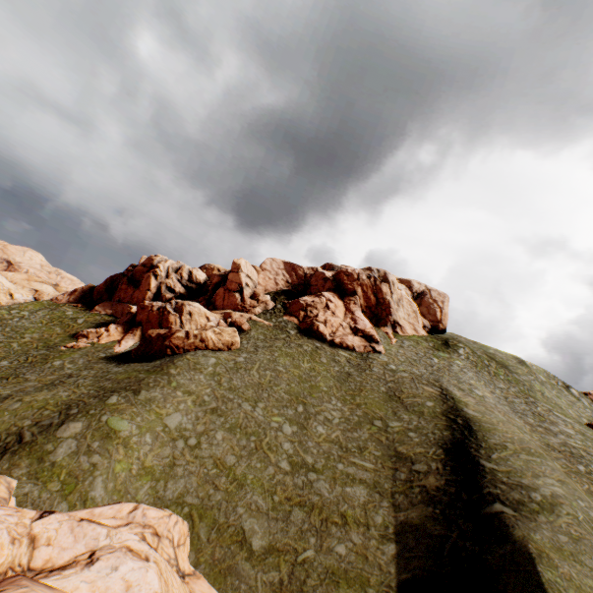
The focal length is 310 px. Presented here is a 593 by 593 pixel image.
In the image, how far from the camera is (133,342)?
3844 centimetres

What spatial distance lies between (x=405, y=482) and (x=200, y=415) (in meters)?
15.6

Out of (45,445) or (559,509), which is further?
(45,445)

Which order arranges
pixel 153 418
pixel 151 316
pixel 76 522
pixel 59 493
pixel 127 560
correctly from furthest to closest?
pixel 151 316, pixel 153 418, pixel 59 493, pixel 76 522, pixel 127 560

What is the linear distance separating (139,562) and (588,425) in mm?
53052

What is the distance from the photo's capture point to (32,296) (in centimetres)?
4979

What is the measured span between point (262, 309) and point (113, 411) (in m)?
28.7

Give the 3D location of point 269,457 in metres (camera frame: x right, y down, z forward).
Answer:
(-1.92, 11.59, 22.38)

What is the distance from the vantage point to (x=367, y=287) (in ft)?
175

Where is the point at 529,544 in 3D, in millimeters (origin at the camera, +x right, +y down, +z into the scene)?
(9797, 10471, 13386)

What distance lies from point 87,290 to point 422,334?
5718 centimetres

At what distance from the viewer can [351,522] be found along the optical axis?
18.1 m

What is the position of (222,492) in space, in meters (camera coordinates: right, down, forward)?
(-4.52, 12.00, 19.04)

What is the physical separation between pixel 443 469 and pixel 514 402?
88.9ft

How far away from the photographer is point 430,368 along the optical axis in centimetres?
4254

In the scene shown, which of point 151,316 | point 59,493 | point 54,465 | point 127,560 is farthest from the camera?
point 151,316

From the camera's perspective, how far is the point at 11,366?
29819 millimetres

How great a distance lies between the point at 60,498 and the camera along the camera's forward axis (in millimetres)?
15808

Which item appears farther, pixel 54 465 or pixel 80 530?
pixel 54 465

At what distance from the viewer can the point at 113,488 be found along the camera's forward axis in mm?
17223

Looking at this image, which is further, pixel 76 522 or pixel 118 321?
pixel 118 321

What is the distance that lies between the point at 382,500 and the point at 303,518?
5356 mm

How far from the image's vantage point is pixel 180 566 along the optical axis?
1425 centimetres
